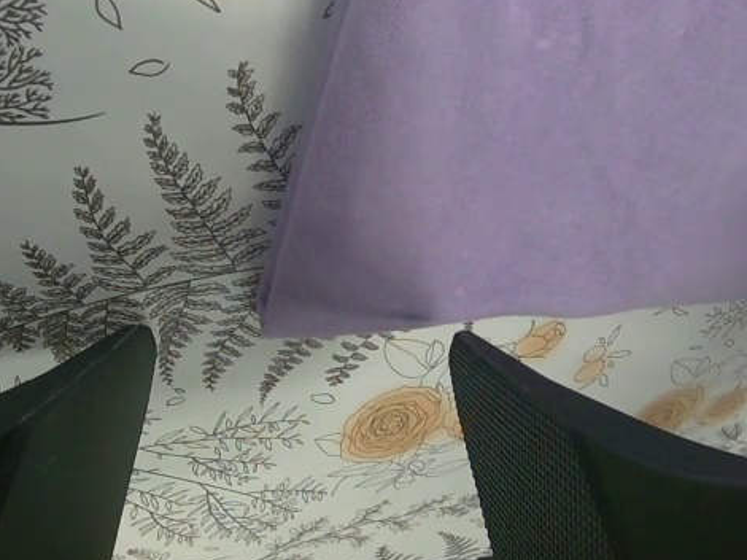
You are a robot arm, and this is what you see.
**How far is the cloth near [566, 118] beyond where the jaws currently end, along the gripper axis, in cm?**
3.5 centimeters.

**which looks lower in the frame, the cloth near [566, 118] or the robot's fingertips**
The robot's fingertips.

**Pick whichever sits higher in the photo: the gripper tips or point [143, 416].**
The gripper tips.

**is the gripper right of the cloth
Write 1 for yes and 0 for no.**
0

